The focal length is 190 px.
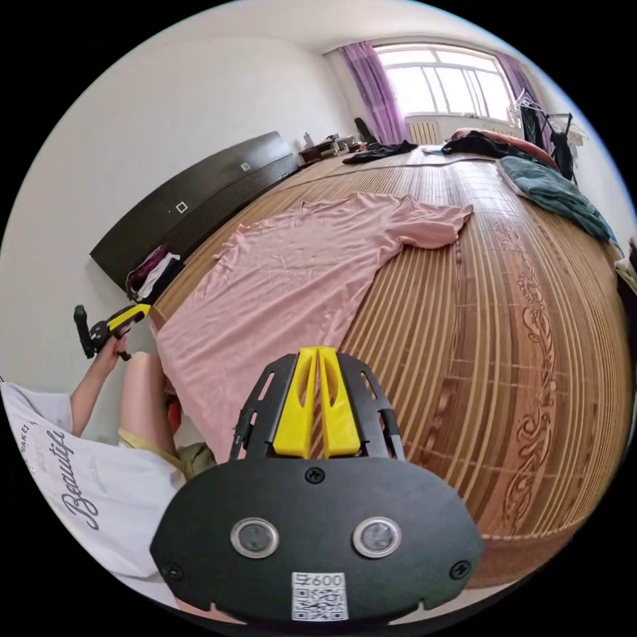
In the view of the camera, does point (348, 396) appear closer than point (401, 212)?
Yes

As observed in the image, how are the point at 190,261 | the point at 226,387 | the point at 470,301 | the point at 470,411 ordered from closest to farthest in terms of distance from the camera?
the point at 470,411 → the point at 470,301 → the point at 226,387 → the point at 190,261

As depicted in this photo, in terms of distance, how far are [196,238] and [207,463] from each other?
1550 mm

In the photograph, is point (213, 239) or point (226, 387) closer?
point (226, 387)

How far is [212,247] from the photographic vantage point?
0.855 meters

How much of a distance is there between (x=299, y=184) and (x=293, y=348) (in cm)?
119.0

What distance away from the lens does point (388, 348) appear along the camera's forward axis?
8.39 inches

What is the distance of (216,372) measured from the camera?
0.295 metres

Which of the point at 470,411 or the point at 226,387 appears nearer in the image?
the point at 470,411

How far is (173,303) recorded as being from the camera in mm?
628

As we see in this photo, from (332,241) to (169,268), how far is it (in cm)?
101.6

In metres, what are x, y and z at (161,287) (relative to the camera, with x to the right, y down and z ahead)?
(-0.883, -0.220, 0.823)

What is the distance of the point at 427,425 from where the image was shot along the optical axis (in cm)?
14.3

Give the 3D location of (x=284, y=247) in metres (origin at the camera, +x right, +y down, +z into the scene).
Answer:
(-0.088, -0.207, 0.458)

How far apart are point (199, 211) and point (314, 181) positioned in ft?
3.351

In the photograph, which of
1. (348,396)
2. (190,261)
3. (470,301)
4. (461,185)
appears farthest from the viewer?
(190,261)

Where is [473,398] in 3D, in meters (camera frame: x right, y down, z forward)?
(0.144, 0.066, 0.130)

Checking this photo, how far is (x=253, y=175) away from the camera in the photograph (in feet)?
4.855

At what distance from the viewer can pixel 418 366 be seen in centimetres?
18.3

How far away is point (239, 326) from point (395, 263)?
0.305 meters

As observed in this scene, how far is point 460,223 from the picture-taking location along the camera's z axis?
0.273 meters

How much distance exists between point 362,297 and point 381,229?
0.195 metres

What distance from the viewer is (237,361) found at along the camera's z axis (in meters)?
0.290
